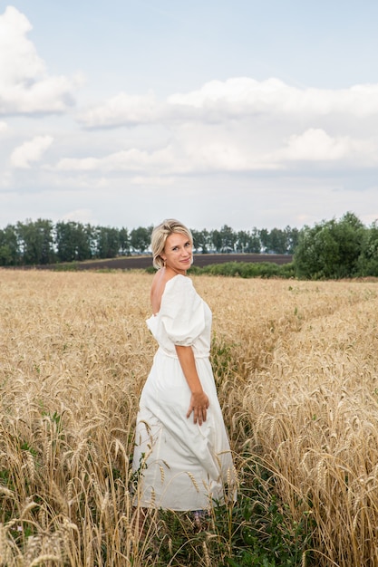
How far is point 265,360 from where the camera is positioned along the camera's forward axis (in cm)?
762

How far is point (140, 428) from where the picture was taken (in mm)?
3969

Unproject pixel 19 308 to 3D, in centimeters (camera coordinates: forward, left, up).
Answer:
(1203, 378, -56)

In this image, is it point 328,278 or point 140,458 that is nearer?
point 140,458

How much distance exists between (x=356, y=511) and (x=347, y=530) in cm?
13

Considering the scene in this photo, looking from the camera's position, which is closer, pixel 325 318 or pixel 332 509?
pixel 332 509

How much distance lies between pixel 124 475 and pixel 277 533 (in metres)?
1.17

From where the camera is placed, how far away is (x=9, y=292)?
17422mm

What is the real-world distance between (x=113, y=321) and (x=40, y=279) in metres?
25.3

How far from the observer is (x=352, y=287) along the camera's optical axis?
2314 cm

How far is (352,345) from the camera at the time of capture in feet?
25.1

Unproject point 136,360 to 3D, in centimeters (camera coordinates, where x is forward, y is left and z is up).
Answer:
(638, 62, -92)

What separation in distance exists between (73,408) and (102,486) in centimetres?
111

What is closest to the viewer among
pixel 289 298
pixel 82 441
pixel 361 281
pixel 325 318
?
pixel 82 441

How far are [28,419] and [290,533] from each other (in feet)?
6.45

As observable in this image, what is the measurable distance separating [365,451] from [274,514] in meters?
0.80

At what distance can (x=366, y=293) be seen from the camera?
17828mm

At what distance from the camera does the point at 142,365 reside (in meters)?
6.02

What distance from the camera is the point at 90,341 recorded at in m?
7.24

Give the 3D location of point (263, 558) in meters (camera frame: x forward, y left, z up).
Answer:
(3.28, -0.45, -1.67)

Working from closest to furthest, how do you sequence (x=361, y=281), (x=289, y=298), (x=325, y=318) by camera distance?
(x=325, y=318), (x=289, y=298), (x=361, y=281)

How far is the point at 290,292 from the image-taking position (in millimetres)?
18250
